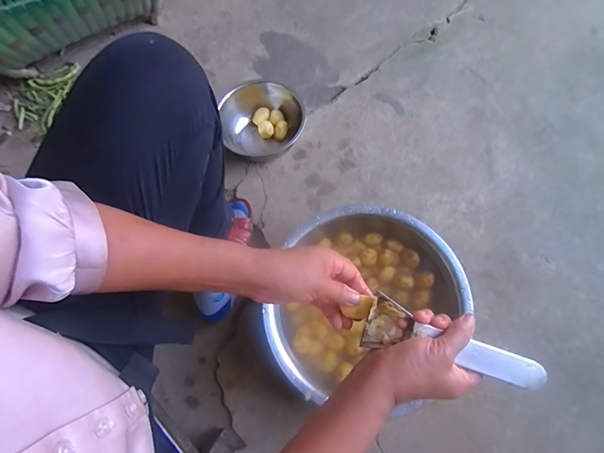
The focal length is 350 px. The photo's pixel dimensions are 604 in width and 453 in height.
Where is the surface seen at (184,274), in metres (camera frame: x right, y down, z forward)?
(-0.107, 0.044, 0.324)

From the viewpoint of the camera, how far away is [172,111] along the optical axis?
1.081 feet

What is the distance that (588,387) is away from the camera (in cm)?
64.6

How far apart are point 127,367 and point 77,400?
0.099 m

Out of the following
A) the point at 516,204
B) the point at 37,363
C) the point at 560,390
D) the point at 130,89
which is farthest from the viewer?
the point at 516,204

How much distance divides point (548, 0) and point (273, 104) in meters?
0.770

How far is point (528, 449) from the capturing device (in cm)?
63.3

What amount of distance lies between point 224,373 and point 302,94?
2.065 ft

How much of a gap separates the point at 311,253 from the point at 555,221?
2.153 ft

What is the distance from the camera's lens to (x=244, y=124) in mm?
797

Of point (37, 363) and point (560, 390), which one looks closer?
point (37, 363)

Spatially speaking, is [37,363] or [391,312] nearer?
[37,363]

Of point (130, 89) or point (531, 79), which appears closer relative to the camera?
point (130, 89)

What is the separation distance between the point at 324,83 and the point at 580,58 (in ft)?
2.053

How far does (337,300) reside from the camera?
1.197 ft

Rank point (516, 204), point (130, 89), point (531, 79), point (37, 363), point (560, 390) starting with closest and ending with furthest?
1. point (37, 363)
2. point (130, 89)
3. point (560, 390)
4. point (516, 204)
5. point (531, 79)

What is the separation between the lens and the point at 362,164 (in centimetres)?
77.7

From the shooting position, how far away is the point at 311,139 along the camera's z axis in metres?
0.794

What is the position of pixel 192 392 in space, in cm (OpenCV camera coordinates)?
(-20.7, 31.3, 66.6)

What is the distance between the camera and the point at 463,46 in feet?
2.851

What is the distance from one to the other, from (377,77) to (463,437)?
2.531 feet

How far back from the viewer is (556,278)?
714 mm

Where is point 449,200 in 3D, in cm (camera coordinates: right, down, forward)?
(31.6, -5.6, 75.8)
